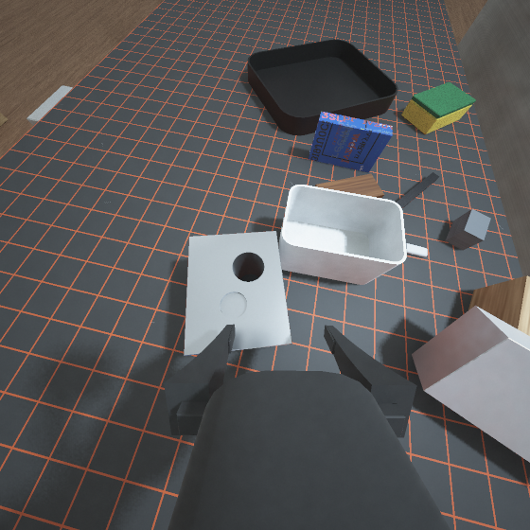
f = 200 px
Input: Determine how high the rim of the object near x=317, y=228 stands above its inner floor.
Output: About 6.2 cm.
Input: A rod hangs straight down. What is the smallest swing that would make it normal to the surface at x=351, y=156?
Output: About 90°.
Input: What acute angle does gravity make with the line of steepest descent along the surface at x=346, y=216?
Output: About 0°.
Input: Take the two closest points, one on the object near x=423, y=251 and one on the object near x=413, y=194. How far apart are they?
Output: About 4.9 cm.
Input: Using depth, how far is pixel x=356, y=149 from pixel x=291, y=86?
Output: About 22.3 cm.
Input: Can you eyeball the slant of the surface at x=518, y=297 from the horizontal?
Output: About 89°.
